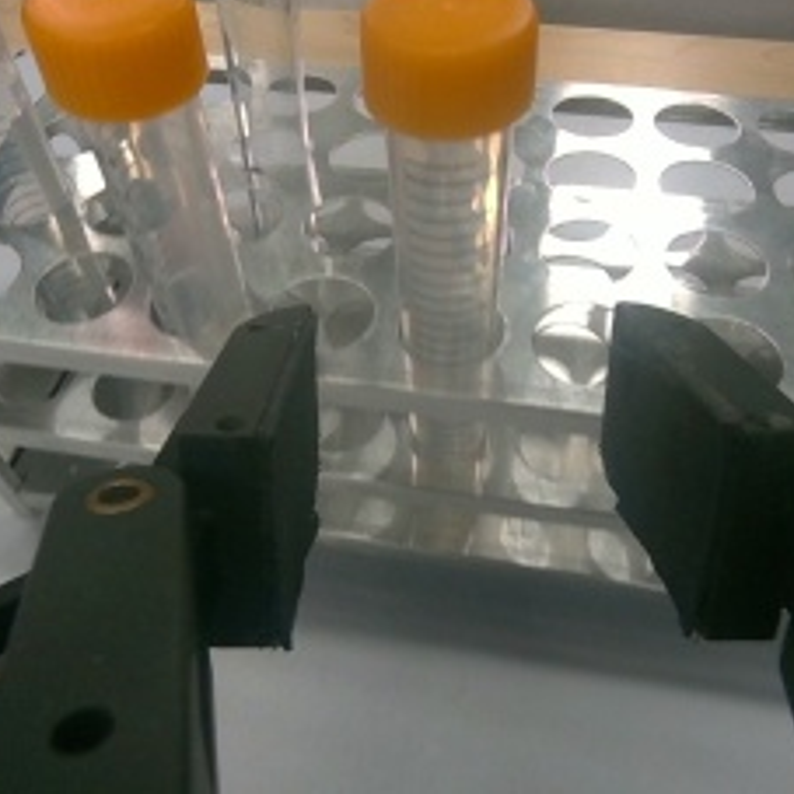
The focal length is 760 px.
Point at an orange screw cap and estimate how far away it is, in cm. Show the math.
Position in the image: (106, 12)
Edge pixels: (41, 65), (194, 14)
Size in pixels = √((194 − 41)² + (65 − 14)²) = 161 px
Real size ≈ 1.9 cm
Distance from the camera = focal length × real size ÷ size in pixels = 760 × 1.9 ÷ 161 = 9.0 cm
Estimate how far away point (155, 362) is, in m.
0.133
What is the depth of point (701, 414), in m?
0.078
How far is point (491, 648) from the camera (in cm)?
17.1
